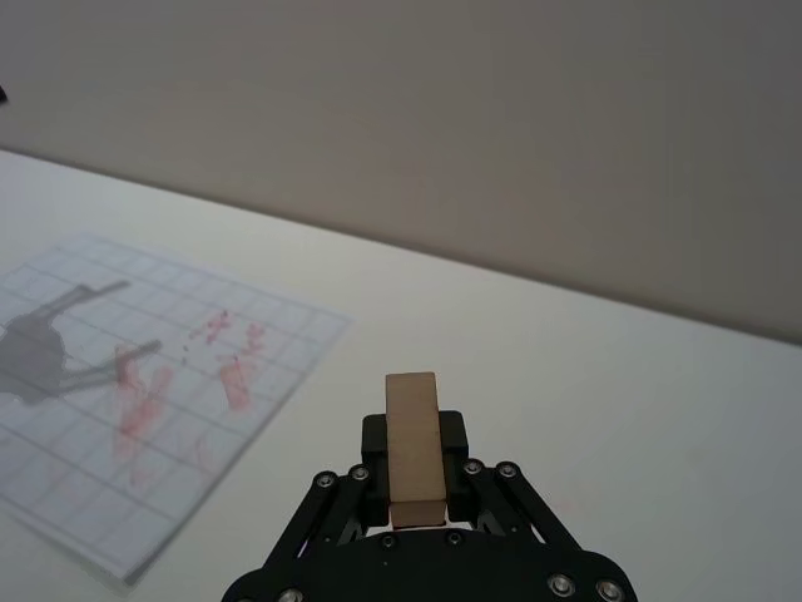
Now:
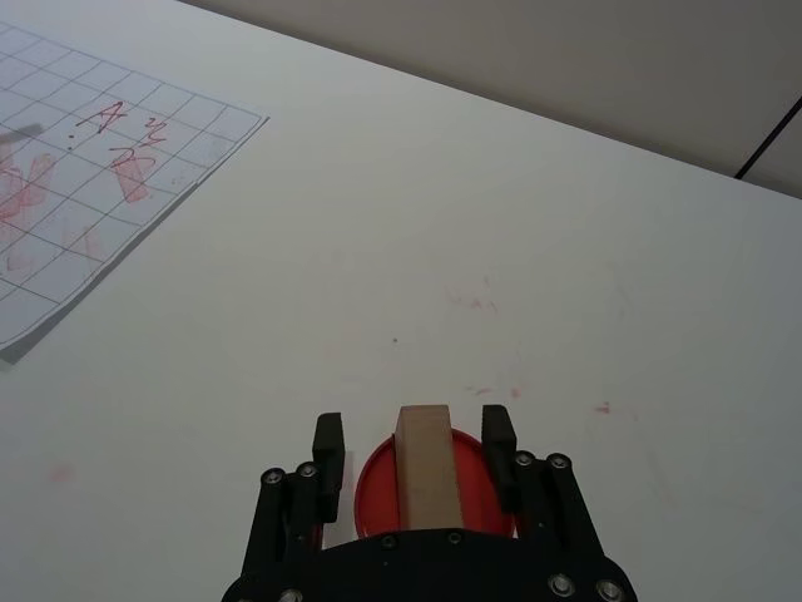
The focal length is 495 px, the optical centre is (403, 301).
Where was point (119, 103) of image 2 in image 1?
[225, 314]
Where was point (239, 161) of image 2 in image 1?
[330, 364]
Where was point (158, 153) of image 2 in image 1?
[258, 360]
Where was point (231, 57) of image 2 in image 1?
[317, 264]
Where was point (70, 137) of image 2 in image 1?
[185, 349]
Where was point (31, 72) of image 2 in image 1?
[155, 291]
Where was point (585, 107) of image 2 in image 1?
[643, 287]
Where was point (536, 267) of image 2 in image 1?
[622, 462]
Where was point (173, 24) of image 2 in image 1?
[268, 238]
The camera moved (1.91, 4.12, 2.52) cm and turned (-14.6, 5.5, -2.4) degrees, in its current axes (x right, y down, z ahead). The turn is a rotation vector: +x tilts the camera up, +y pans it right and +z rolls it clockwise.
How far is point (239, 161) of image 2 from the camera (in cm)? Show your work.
Same point in image 1: (330, 364)
Lens distortion: small
Corrected for the turn = (330, 364) rotated by (14.6, -5.5, 2.4) degrees = (280, 233)
Shift in y = 233 - 161 = 72 px
Pixels from centre = 233 - 301 = -68 px
Depth = (focal length * move down - pixels from centre * move ahead) / shift = (495 * 4.12 - (-68) * 2.52) / 72 = (2039.4 - (-171.36)) / 72 = 2210.76 / 72 = 30.7 cm
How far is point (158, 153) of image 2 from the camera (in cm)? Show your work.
Same point in image 1: (258, 360)
Lens distortion: small
Corrected for the turn = (258, 360) rotated by (14.6, -5.5, 2.4) degrees = (204, 226)
Shift in y = 226 - 153 = 73 px
Pixels from centre = 226 - 301 = -75 px
Depth = (focal length * move down - pixels from centre * move ahead) / shift = (495 * 4.12 - (-75) * 2.52) / 73 = (2039.4 - (-189)) / 73 = 2228.4 / 73 = 30.5 cm
